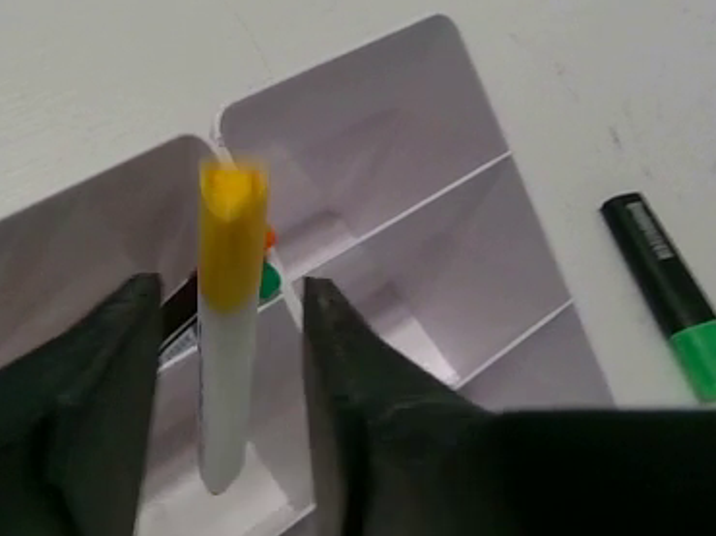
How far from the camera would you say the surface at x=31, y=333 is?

~224 mm

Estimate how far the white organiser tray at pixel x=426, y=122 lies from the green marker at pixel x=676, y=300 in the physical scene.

~178 mm

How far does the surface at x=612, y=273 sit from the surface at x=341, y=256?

~216 mm

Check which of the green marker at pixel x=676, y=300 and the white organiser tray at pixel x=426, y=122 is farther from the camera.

The green marker

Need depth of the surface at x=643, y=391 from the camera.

~375 mm

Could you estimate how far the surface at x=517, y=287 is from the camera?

~287 mm

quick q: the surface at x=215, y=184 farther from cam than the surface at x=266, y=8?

No

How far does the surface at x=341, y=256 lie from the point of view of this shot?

~225 mm

